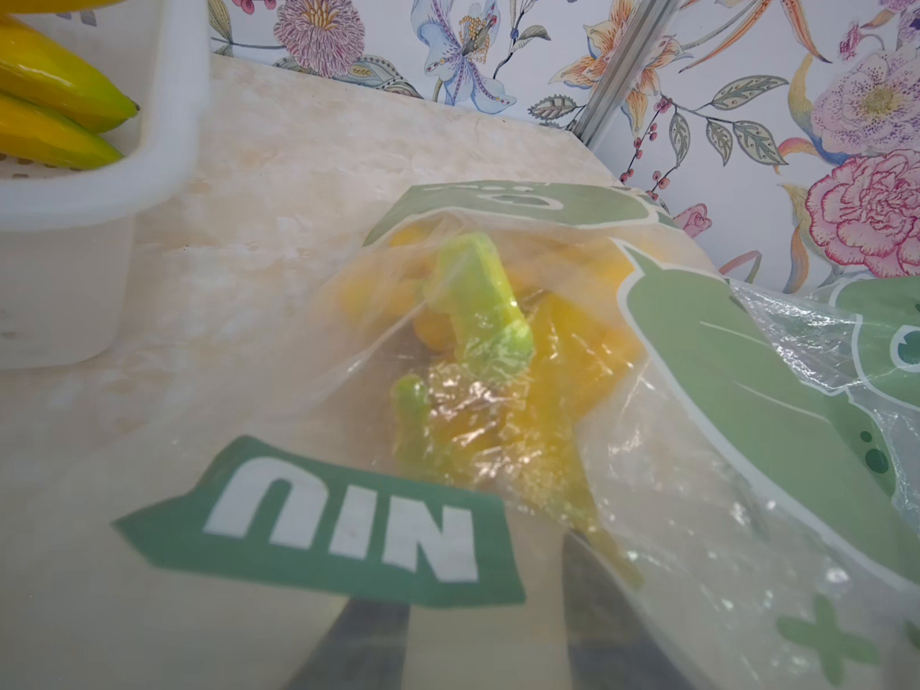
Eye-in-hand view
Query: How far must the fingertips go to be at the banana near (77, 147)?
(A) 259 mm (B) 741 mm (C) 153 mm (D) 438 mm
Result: (A)
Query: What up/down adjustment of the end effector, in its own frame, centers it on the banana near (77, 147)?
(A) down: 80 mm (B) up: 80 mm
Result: (B)
